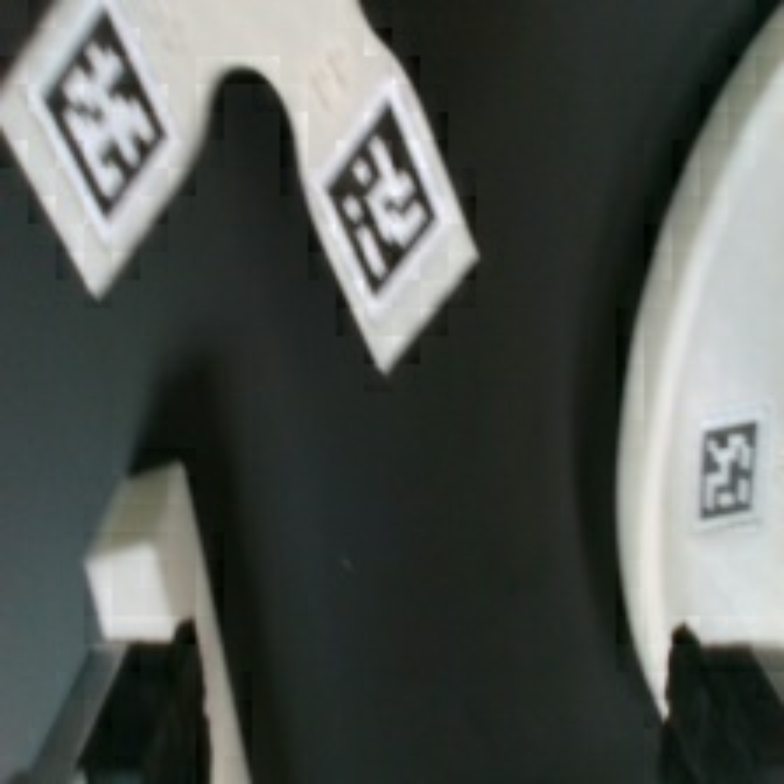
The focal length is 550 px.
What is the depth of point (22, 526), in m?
0.191
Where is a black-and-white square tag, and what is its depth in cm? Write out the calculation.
Pixel: (103, 120)
Endpoints: (58, 141), (151, 94)
Size in the image = √((151 - 58)² + (141 - 94)²) = 104 px
True size ≈ 2.2 cm
Distance = focal length · true size / size in the image = 550 · 2.2 / 104 = 11.6 cm
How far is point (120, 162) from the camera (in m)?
0.128
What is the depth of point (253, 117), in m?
0.167
